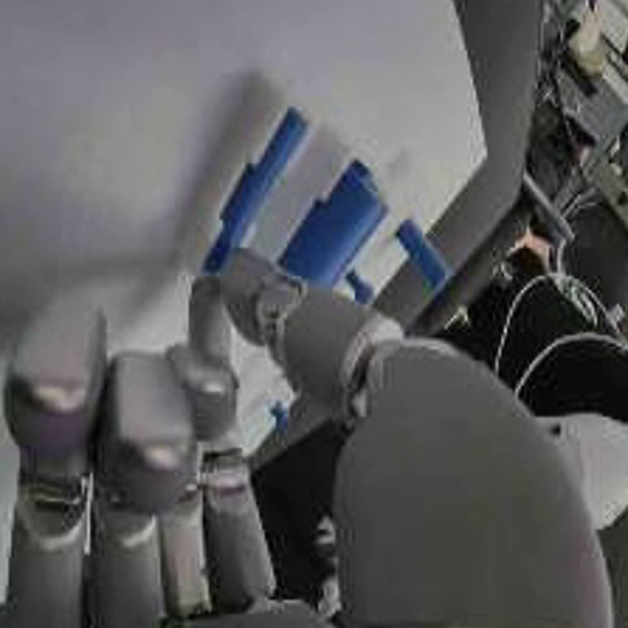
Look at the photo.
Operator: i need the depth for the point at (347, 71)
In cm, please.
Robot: 12.6 centimetres
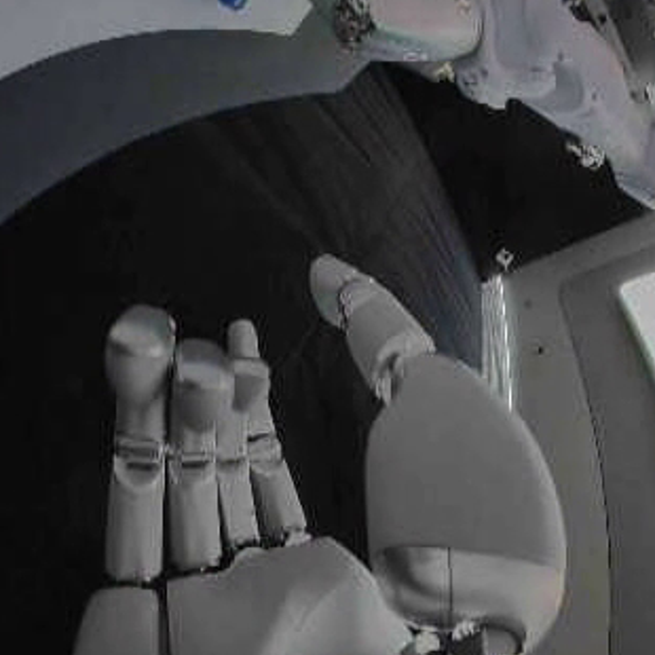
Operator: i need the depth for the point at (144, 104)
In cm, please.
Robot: 23.8 centimetres
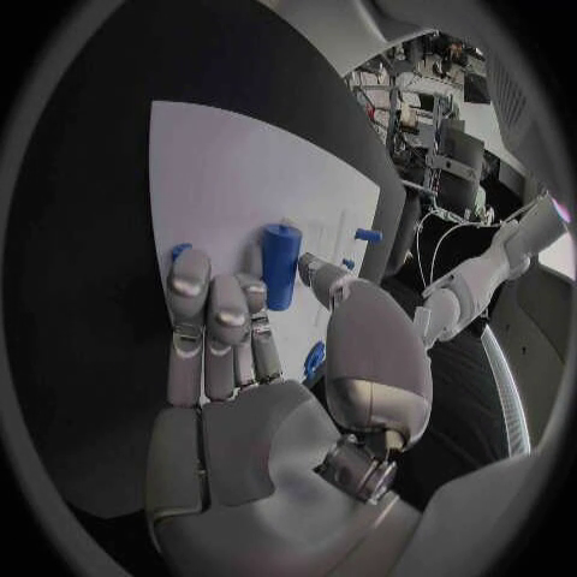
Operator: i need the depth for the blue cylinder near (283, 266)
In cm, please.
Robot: 13.7 centimetres
